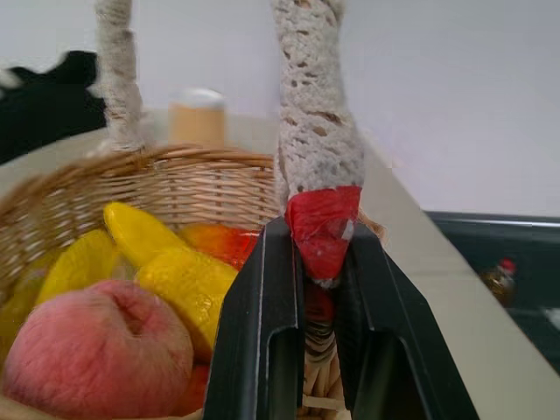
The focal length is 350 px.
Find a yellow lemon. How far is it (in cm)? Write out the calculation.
Pixel: (141, 236)
Endpoints: (120, 250), (153, 217)
Apparent size = √((153 − 120)² + (250 − 217)²) = 47 px
True size ≈ 2.7 cm
Distance = focal length × true size ÷ apparent size = 350 × 2.7 ÷ 47 = 20.1 cm
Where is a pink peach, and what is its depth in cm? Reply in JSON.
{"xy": [103, 352], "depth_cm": 11.5}
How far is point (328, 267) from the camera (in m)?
0.068
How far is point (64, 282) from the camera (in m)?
0.182
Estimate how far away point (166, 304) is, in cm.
16.3
